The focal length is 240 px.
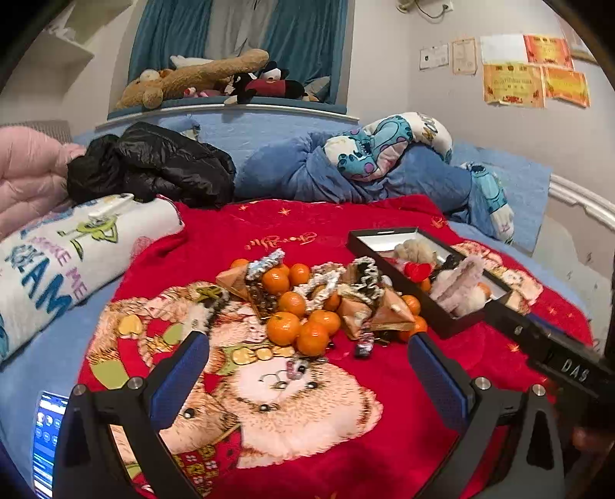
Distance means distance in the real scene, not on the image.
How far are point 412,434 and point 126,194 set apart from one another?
31.07 inches

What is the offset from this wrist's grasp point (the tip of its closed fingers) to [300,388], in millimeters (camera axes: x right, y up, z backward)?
(-8, -90, -83)

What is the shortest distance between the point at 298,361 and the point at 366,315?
10.3 cm

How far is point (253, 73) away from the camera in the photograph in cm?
102.5

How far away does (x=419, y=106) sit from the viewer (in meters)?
1.164

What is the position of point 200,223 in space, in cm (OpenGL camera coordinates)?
(-28.6, 10.6, -57.2)

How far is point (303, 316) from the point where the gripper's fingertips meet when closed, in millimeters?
172

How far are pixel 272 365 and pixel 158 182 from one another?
2.130 feet

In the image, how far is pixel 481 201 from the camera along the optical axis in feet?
2.361

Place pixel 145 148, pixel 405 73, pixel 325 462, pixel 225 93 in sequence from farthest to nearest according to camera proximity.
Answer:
pixel 405 73 > pixel 225 93 > pixel 145 148 > pixel 325 462

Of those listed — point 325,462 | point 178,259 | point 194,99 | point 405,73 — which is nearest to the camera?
point 325,462

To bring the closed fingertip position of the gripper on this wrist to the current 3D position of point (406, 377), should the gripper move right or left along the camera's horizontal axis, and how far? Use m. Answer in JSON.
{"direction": "right", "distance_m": 0.109}

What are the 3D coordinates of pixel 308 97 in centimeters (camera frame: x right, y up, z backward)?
(-0.2, 100.9, -116.5)

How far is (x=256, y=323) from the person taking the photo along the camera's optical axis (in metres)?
0.290

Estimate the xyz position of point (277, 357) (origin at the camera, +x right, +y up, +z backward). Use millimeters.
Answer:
(-34, -104, -247)

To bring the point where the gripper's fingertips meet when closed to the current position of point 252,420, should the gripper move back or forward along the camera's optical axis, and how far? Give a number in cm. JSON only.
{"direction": "forward", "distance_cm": 4.0}

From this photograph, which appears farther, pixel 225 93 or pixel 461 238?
pixel 225 93

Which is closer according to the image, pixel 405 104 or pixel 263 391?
pixel 263 391

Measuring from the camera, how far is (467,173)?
2.515 feet

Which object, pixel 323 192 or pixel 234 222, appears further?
pixel 323 192

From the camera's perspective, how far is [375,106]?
1.223m

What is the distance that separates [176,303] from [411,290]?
33.6 centimetres

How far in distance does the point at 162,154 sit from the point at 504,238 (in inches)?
49.76

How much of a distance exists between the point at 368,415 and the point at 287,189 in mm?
747

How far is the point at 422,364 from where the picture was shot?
91mm

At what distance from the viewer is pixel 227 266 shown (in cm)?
40.1

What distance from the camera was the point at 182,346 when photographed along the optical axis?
9.0 centimetres
